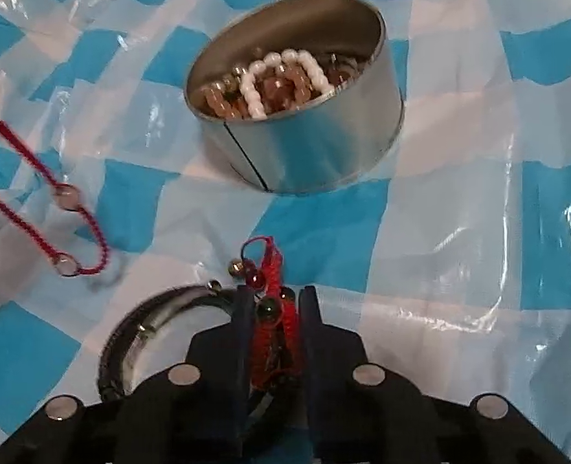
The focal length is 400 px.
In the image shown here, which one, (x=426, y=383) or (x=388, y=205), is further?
(x=388, y=205)

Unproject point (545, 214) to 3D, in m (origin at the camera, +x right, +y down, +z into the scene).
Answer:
(0.091, -0.004, 0.118)

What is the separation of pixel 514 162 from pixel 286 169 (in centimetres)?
9.3

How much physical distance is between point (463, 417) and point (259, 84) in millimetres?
179

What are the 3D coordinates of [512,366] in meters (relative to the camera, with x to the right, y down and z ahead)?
(0.071, 0.043, 0.106)

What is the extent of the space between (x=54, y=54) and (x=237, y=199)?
0.307 meters

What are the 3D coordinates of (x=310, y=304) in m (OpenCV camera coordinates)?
(0.007, 0.020, 0.109)

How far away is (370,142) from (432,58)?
0.076 m

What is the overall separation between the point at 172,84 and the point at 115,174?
0.217ft

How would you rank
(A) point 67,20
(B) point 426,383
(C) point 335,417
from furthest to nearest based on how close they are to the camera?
(A) point 67,20 > (B) point 426,383 > (C) point 335,417

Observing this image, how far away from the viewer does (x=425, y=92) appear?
0.180 meters

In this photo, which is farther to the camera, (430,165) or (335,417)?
(430,165)

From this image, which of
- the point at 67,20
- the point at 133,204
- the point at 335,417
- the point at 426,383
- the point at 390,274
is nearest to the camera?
the point at 335,417

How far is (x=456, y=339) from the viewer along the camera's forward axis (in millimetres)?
118

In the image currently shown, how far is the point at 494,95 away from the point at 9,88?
0.389m

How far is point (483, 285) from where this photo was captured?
12.2 centimetres

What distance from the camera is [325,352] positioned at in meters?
0.090

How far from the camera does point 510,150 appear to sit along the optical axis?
0.435 ft

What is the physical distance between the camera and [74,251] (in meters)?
0.192

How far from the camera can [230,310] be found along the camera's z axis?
14.9cm

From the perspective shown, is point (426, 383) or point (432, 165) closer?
point (426, 383)

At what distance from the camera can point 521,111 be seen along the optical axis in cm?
14.2

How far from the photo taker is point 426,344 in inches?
4.71
